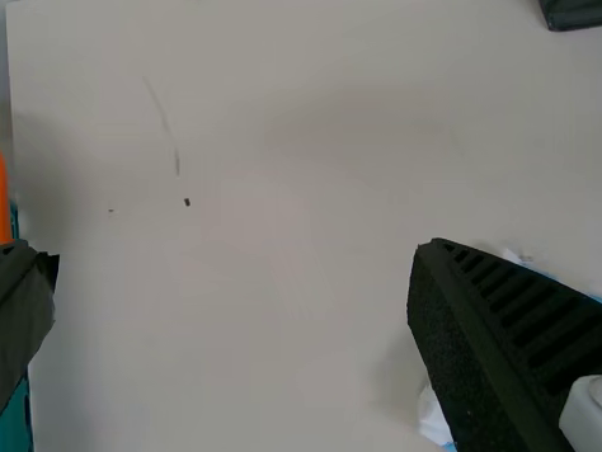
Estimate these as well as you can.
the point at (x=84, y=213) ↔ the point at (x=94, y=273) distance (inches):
1.9
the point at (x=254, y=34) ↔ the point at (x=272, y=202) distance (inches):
6.2
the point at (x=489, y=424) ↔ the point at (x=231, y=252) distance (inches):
11.9
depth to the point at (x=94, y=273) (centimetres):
35.3
